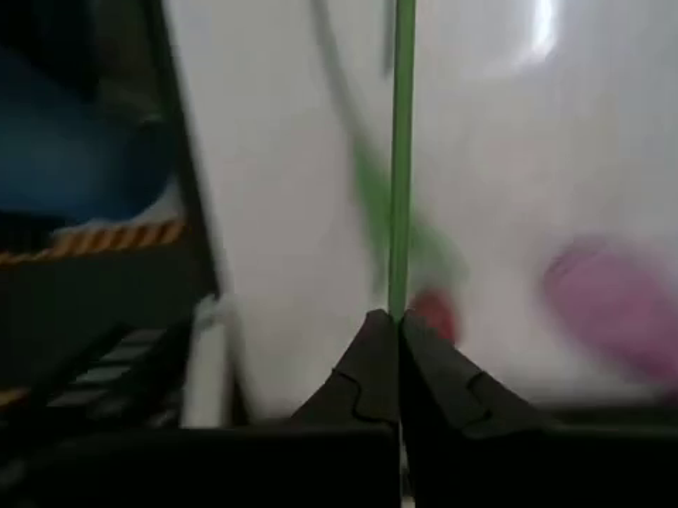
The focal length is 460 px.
From where the picture was taken, the surface at (634, 146) is about 11 inches away.
Depth-wise, of the surface at (256, 400) and the surface at (616, 316), the nearer is the surface at (616, 316).
The camera depth at the surface at (619, 392) is 13 inches.
Looking at the surface at (493, 174) and the surface at (468, 416), what sits nearer the lens is the surface at (468, 416).
In this image, the depth of the surface at (331, 242) is roughly 12 inches.
distance from the surface at (634, 146) to the surface at (256, 400) is roughly 12 inches
